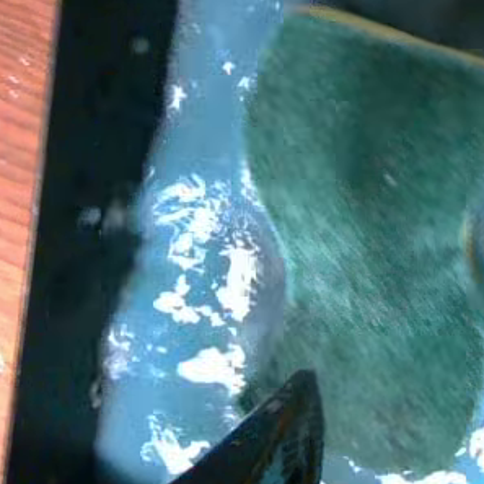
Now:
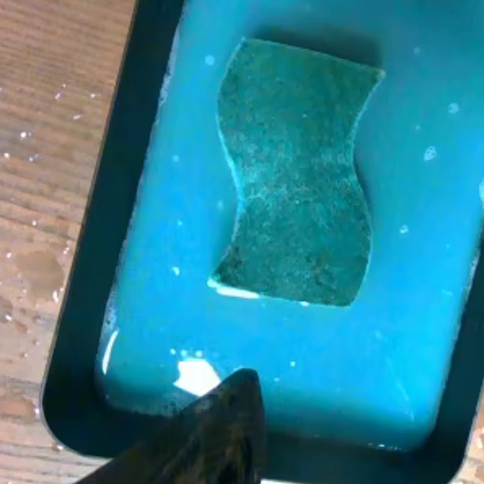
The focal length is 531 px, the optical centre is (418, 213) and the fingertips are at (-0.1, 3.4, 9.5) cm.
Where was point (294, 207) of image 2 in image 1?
[362, 331]
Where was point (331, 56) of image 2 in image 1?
[456, 52]
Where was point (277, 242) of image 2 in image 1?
[335, 374]
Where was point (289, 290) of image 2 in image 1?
[348, 444]
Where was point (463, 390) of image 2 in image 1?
out of view
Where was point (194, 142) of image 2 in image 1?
[211, 179]
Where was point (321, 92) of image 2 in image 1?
[426, 132]
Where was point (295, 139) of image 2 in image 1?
[369, 219]
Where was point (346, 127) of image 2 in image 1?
[466, 193]
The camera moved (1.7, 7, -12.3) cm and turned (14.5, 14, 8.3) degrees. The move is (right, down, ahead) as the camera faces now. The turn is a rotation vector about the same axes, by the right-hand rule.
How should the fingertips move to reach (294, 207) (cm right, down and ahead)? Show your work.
Match in image 1: (362, 331)
Lens distortion: small
With the camera's turn undone = (362, 331) rotated by (-14.5, -14, -8.3) degrees = (243, 515)
Shift in y = 515 - 207 = 308 px
Pixels from centre = 515 - 213 = 302 px
Depth = (focal length · move down - pixels from centre · move ahead) / shift = (531 · 7 - 302 · (-12.3)) / 308 = (3717 - (-3714.6)) / 308 = 7431.6 / 308 = 24.1 cm
Right of the camera = (x - centre x) · depth / focal length = (294 - 418) · 24.1 / 531 = -5.6 cm
Down from the camera = (y - centre y) · depth / focal length = (207 - 213) · 24.1 / 531 = -0.3 cm
Offset = (right, down, depth) - fingertips = (-5.6, -0.3, 24.1) - (-0.1, 3.4, 9.5) = (-5.5, -3.7, 14.6) cm
Between the fingers? no
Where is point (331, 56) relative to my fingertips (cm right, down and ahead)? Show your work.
Match in image 1: (456, 52)
Lens distortion: small
With the camera's turn undone = (456, 52) rotated by (-14.5, -14, -8.3) degrees = (313, 195)
Shift in y = 195 - 56 = 139 px
Pixels from centre = 195 - 213 = -18 px
Depth = (focal length · move down - pixels from centre · move ahead) / shift = (531 · 7 - (-18) · (-12.3)) / 139 = (3717 - 221.4) / 139 = 3495.6 / 139 = 25.1 cm
Right of the camera = (x - centre x) · depth / focal length = (331 - 418) · 25.1 / 531 = -4.1 cm
Down from the camera = (y - centre y) · depth / focal length = (56 - 213) · 25.1 / 531 = -7.4 cm
Offset = (right, down, depth) - fingertips = (-4.1, -7.4, 25.1) - (-0.1, 3.4, 9.5) = (-4.0, -10.8, 15.6) cm
Between the fingers? no
